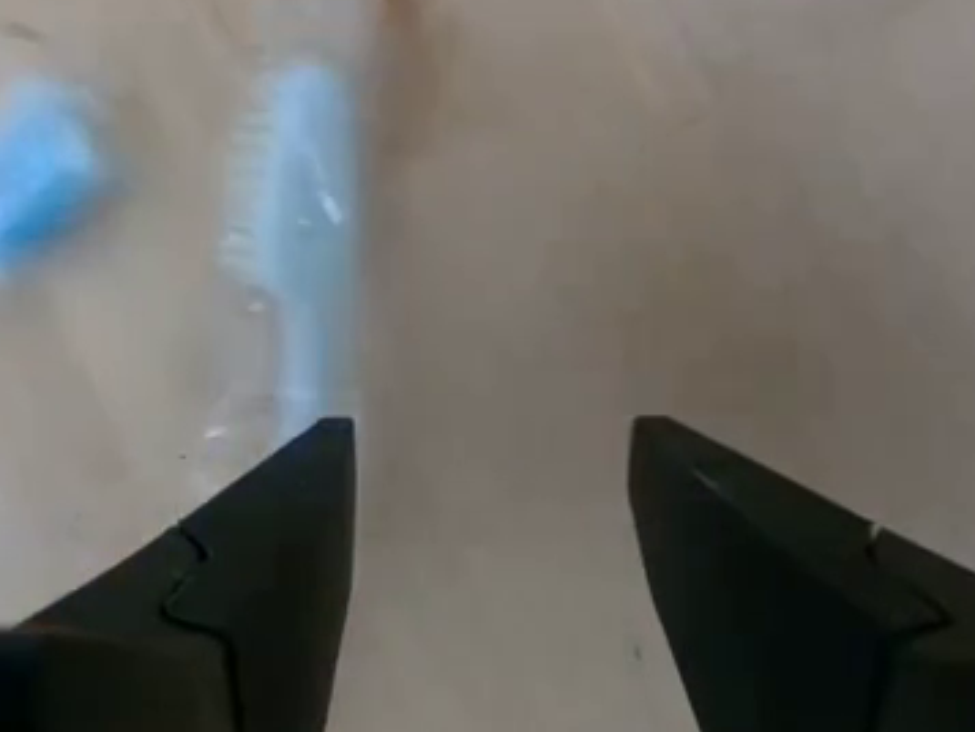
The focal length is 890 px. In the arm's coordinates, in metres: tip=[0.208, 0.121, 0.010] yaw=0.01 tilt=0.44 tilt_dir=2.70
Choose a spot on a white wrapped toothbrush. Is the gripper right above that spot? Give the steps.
White wrapped toothbrush: pixel (288, 214)
Going straight down, the gripper lands at: (525, 415)
Gap right in the image ~ -0.036 m
Gap up in the image ~ 0.027 m
Image right, in the arm's axes = (cos(yaw), sin(yaw)) = (cos(0.01), sin(0.01)) = (1.000, 0.010)
Image up, in the arm's axes = (-sin(yaw), cos(yaw)) = (-0.010, 1.000)
Move = gap right * image right + gap up * image up = -0.036 * (1.000, 0.010) + 0.027 * (-0.010, 1.000) = (-0.036, 0.027) m
Goal = tip + move = (0.208, 0.121) + (-0.036, 0.027) = (0.172, 0.148) m
Distance to move = sqrt((-0.036)**2 + 0.027**2) = 0.045 m
Lined up (within 0.02 m)? 0.045 >= 0.02, so no
